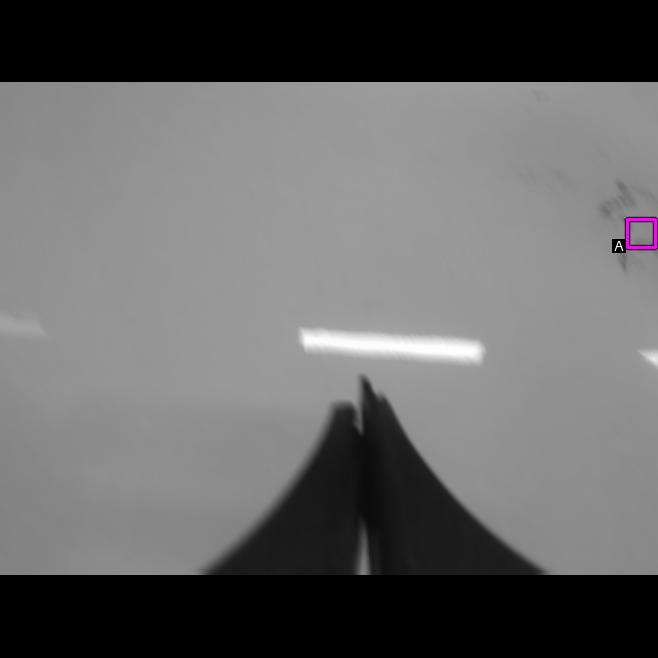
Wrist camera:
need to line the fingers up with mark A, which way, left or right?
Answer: right
